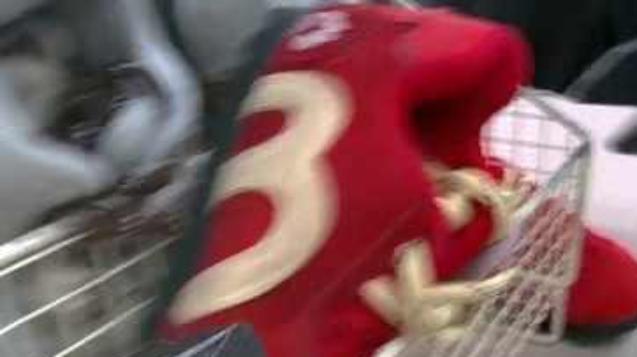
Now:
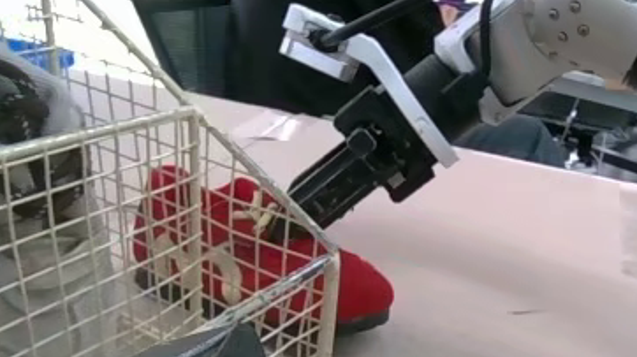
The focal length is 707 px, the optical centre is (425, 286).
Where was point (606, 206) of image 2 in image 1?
out of view
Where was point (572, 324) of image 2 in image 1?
out of view
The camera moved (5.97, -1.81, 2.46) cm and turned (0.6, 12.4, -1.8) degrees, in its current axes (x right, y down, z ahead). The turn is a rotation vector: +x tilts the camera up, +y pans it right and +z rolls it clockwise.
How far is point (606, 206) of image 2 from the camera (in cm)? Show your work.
Same point in image 1: out of view, so can't triangulate
Estimated depth ≈ 63.0 cm
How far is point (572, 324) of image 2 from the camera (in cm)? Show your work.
Same point in image 1: out of view, so can't triangulate
Estimated depth ≈ 44.4 cm
